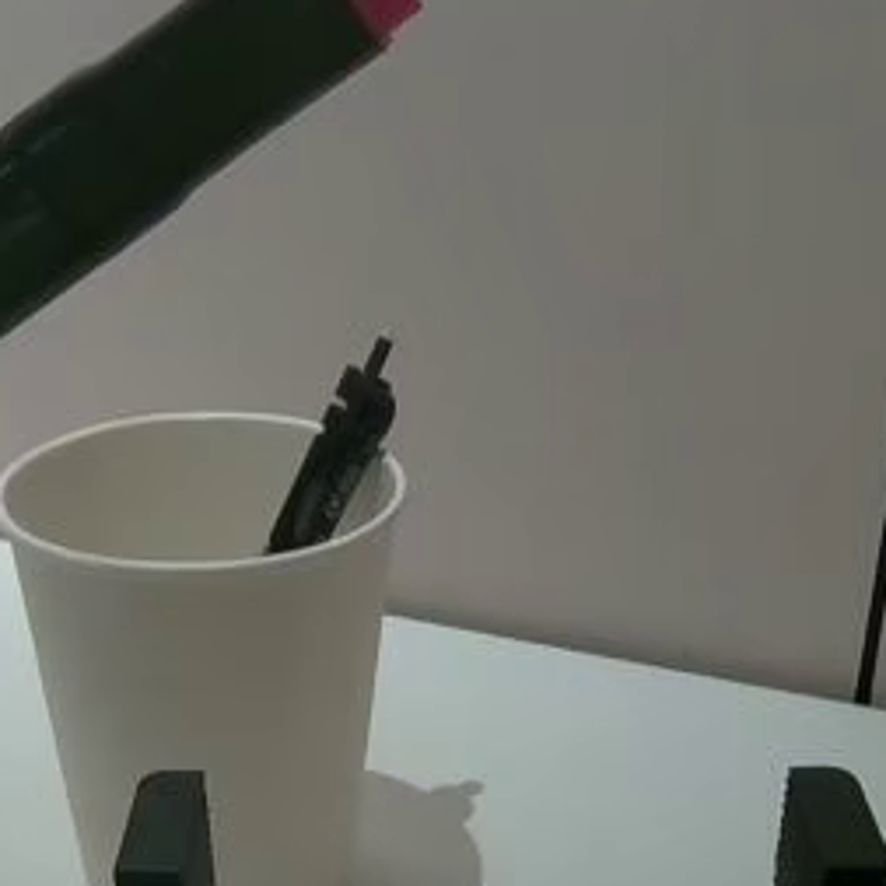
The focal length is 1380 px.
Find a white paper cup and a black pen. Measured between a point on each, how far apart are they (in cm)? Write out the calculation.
White paper cup: at (197, 649), depth ≈ 26.9 cm
Black pen: at (358, 414), depth ≈ 31.1 cm
Difference across the image ≈ 5.7 cm
Depth difference = 31.1 - 26.9 = 4.2 cm
Straight-line distance = sqrt(difference across the image^2 + depth difference^2) = sqrt(5.7^2 + 4.2^2) = 7.1 cm
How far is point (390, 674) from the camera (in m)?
0.452
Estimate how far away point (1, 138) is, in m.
0.121
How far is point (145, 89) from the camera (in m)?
0.117
